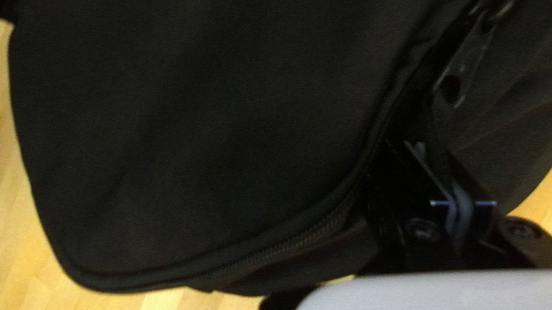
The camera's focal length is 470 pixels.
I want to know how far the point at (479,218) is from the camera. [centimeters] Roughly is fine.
13 centimeters

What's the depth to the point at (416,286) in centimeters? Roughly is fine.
8 centimeters

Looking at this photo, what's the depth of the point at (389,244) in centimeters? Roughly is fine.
12 centimeters

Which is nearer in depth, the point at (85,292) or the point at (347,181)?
the point at (347,181)

